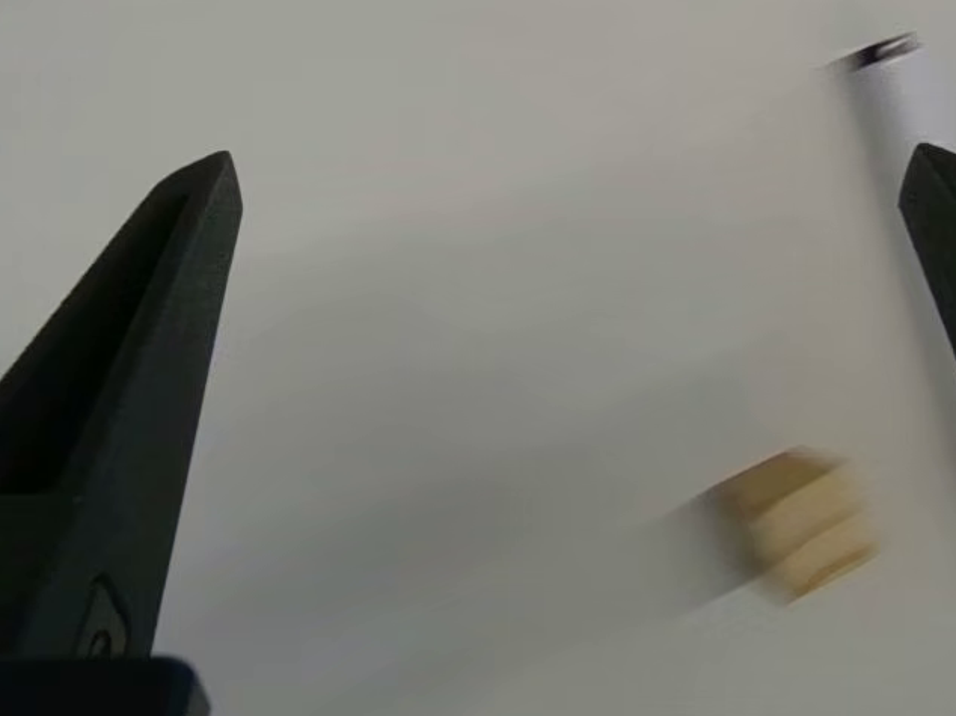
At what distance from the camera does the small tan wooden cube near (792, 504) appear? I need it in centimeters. 23.5 centimeters.
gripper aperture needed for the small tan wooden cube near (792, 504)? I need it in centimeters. 3.0 centimeters.
